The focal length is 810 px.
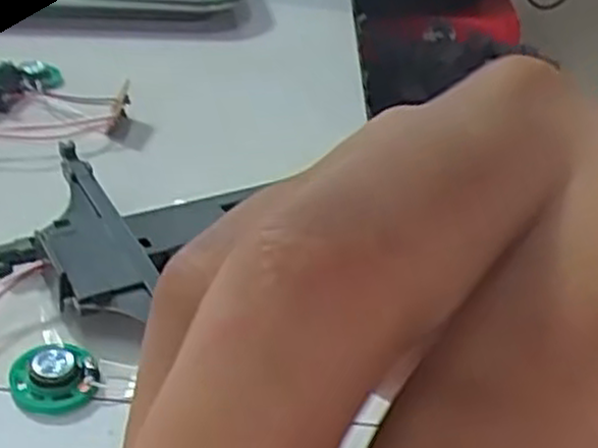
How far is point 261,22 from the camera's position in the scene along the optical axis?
0.56m

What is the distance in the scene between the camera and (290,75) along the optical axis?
1.994 ft

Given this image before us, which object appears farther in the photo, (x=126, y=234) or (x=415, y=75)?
(x=415, y=75)

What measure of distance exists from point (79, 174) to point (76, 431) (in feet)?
0.39

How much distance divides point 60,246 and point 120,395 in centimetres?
6.2

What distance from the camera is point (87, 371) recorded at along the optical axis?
0.26m

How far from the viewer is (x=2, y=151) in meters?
0.36

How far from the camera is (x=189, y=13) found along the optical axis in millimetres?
517

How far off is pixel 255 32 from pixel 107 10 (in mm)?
98

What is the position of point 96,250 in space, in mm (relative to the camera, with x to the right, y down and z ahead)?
(-73, 10, 290)

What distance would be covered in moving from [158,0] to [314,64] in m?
0.14

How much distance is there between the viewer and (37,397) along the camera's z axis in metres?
0.25

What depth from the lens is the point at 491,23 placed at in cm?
160.2

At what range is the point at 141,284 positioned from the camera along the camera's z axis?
27.8cm

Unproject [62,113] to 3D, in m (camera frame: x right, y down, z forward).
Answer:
(-0.122, -0.057, 0.414)

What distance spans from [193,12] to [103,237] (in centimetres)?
26.1

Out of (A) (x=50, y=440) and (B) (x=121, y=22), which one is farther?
(B) (x=121, y=22)

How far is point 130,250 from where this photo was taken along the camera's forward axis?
29.6 centimetres

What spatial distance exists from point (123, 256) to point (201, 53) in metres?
0.29

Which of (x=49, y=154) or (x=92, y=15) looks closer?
(x=49, y=154)

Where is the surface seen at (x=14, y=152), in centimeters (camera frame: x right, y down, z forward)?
(-12.9, -3.3, 36.2)

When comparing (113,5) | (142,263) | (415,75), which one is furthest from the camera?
(415,75)

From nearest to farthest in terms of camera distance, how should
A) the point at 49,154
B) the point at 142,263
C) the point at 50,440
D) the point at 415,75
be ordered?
the point at 50,440
the point at 142,263
the point at 49,154
the point at 415,75
